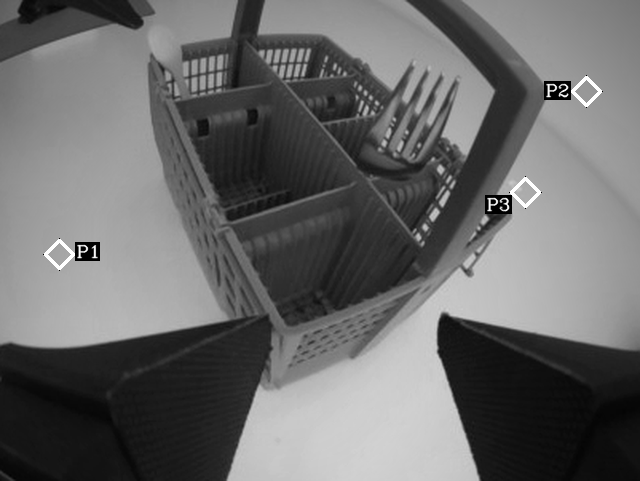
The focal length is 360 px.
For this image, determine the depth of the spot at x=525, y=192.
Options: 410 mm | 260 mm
410 mm
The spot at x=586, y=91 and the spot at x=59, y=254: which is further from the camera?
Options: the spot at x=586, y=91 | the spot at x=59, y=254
the spot at x=586, y=91
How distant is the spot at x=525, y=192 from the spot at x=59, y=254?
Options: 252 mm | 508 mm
508 mm
